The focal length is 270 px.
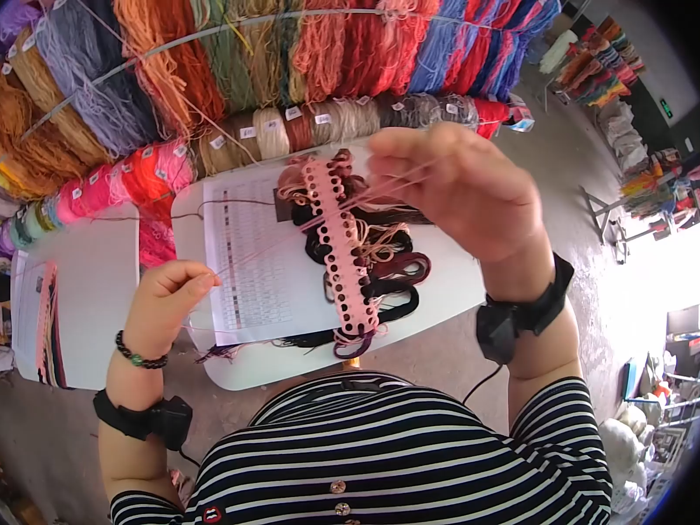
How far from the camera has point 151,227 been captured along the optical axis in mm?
523

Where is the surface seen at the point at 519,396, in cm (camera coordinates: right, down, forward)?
(21.7, 16.5, 25.9)

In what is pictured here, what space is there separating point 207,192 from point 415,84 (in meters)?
0.450

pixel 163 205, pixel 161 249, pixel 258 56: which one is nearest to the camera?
pixel 258 56

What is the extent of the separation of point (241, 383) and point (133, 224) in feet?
1.192

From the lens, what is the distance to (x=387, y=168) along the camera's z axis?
16.7 cm

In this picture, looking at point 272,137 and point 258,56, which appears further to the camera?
point 272,137

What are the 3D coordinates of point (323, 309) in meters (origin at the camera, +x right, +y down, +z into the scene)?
(-0.041, 0.074, 0.420)

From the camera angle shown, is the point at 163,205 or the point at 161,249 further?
the point at 161,249

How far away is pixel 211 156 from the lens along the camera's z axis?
40.2 centimetres

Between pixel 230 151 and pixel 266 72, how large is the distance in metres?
0.152

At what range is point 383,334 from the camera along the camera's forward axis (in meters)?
0.435

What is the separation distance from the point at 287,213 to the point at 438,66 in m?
0.398

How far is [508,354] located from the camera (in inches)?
8.44

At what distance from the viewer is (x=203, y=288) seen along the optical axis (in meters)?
0.234

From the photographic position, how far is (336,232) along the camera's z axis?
42.9 centimetres

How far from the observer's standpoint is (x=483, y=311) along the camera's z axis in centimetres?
20.9

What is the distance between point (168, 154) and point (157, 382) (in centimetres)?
37.5

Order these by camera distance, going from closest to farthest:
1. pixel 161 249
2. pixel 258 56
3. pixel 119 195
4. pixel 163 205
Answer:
pixel 258 56, pixel 119 195, pixel 163 205, pixel 161 249

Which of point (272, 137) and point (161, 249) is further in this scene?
point (161, 249)

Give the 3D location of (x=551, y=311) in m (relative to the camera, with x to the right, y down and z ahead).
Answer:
(0.183, 0.042, 0.189)

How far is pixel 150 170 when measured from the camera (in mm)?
364

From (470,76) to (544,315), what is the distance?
0.487 m
